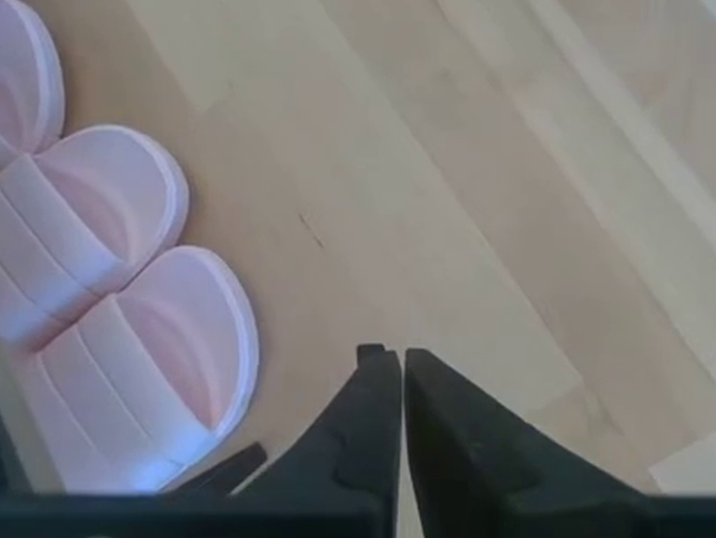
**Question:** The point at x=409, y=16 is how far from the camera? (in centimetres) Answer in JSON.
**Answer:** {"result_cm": 31.1}

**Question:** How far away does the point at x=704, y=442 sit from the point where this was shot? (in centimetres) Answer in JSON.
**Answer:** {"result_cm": 26.2}

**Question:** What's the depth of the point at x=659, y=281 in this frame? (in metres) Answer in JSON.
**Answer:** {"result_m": 0.271}

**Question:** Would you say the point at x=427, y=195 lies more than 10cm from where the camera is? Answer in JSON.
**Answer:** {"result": true}

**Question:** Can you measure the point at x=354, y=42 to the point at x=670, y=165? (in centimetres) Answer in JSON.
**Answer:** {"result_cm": 17.3}

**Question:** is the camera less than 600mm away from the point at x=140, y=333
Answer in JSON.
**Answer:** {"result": true}

